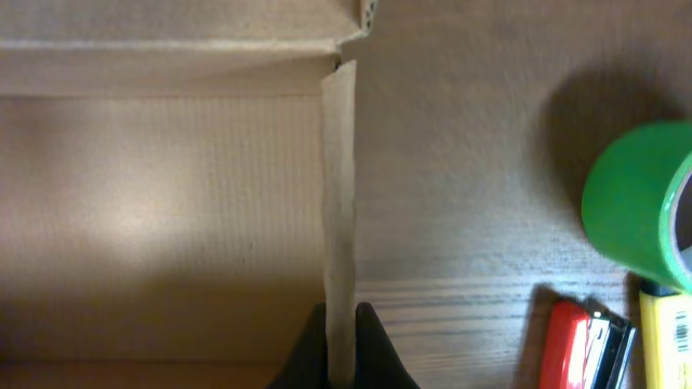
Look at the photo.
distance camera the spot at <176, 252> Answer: 15.8 cm
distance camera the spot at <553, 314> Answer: 20.7 cm
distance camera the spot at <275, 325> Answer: 16.5 cm
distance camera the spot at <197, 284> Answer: 16.1 cm
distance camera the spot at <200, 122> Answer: 14.8 cm
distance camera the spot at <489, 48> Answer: 19.2 cm
